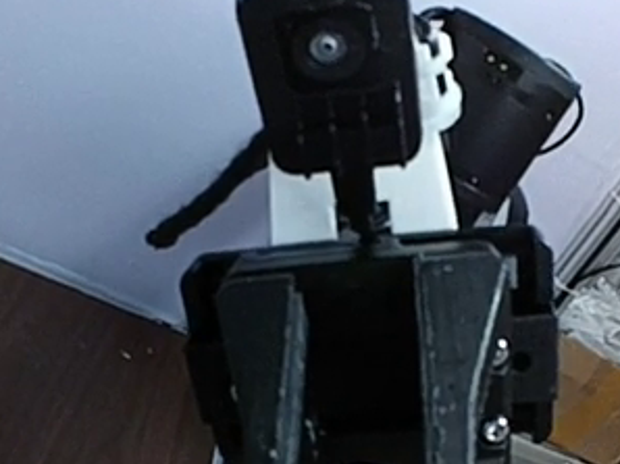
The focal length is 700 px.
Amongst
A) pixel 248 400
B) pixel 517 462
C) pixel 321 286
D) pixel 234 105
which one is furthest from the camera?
pixel 517 462

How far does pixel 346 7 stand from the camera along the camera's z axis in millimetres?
136

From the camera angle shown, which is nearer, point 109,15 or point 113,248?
point 109,15

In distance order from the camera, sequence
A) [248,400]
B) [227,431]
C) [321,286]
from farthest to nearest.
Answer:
[227,431] → [321,286] → [248,400]

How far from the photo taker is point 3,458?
501 millimetres

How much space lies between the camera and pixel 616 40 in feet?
2.041

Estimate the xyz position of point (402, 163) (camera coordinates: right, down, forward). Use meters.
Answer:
(0.021, -0.016, 0.156)

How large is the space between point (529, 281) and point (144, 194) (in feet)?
1.951

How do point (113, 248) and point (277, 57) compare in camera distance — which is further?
point (113, 248)

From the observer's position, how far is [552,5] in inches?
24.15

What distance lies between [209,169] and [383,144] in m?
0.569

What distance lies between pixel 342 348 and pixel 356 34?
7.9 cm

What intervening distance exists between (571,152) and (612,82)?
85 millimetres

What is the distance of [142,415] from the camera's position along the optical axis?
1.993 ft

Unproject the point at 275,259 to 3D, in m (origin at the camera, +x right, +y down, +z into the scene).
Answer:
(-0.009, 0.007, 0.180)

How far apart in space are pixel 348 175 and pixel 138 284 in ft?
2.095

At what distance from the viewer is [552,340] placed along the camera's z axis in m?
0.183

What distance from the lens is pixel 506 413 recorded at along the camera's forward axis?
162mm

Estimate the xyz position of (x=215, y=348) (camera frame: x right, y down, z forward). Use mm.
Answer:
(-26, 32, 189)

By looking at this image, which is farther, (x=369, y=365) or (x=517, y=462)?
(x=517, y=462)

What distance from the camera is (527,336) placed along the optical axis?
0.180m

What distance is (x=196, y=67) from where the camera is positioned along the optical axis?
0.660 m
